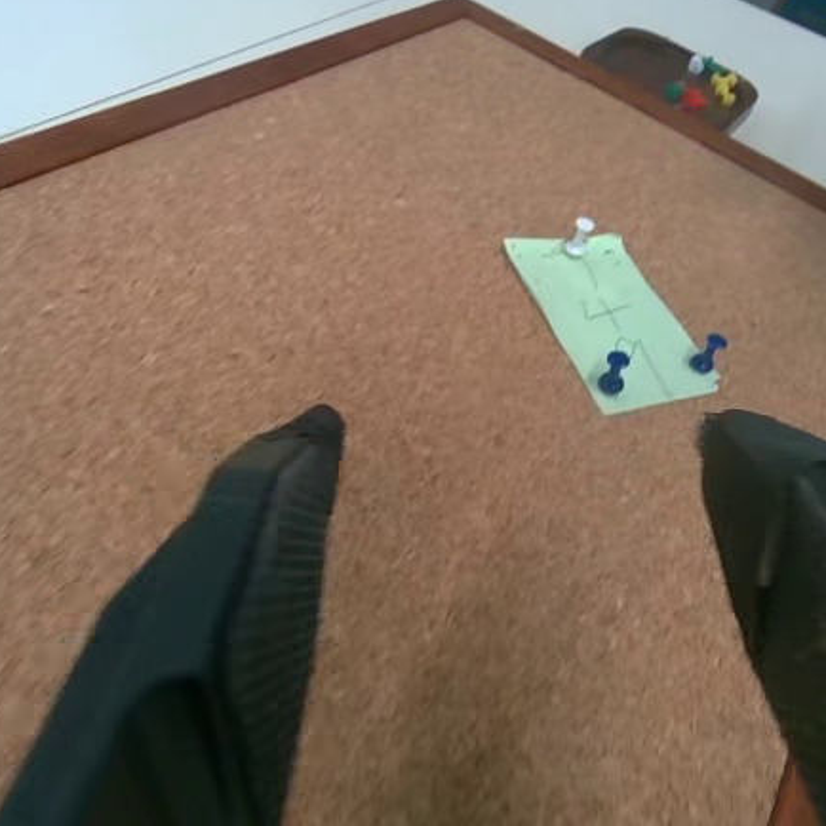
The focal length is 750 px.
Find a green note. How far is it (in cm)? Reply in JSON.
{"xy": [602, 307], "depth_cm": 25.4}
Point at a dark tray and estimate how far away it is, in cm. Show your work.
Pixel: (632, 54)
Edges: (602, 38), (748, 111)
Apparent span = sqrt((748 - 602)**2 + (111 - 38)**2) = 163 px
Physical span ~ 9.1 cm
Distance = focal length * physical span / apparent span = 750 * 9.1 / 163 = 41.9 cm
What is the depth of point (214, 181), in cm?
25.0
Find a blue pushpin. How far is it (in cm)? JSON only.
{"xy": [609, 383], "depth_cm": 22.4}
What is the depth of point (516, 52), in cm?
37.9
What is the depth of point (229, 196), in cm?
24.6
